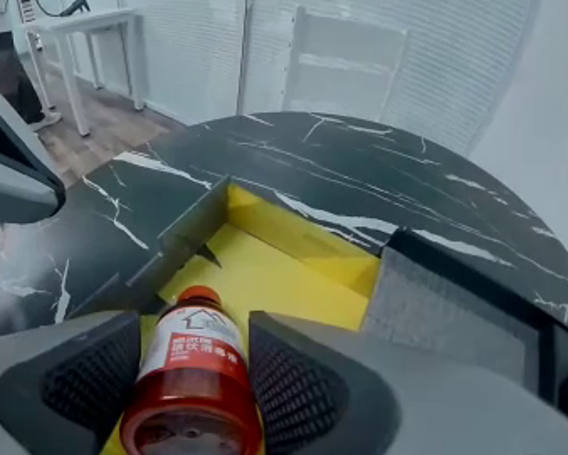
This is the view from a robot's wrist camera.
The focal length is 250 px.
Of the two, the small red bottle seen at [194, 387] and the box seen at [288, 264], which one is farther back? It would be the box.
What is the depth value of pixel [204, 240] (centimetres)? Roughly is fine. It's about 20 centimetres away.
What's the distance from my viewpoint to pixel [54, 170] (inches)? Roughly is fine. Roughly 4 inches.
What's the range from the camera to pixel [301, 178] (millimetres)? About 297 millimetres from the camera.
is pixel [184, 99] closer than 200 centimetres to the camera yes
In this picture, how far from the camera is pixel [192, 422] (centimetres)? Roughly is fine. It's about 7 centimetres away.
